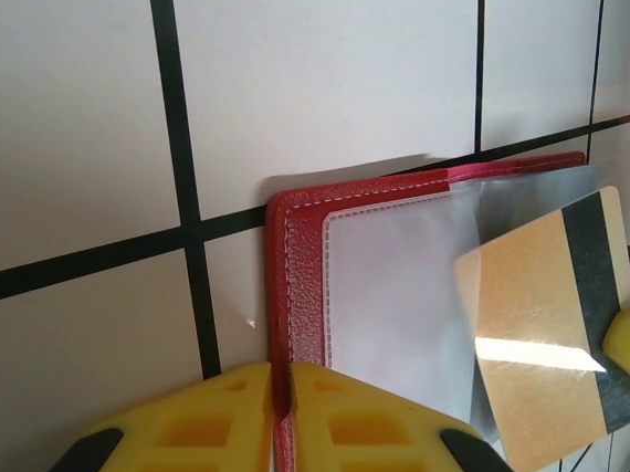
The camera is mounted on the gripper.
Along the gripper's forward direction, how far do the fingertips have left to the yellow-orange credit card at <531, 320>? 3.7 cm from the fingertips.
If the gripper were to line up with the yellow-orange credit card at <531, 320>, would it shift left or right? Going by the photo, right.
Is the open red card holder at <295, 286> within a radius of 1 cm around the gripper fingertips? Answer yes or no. no
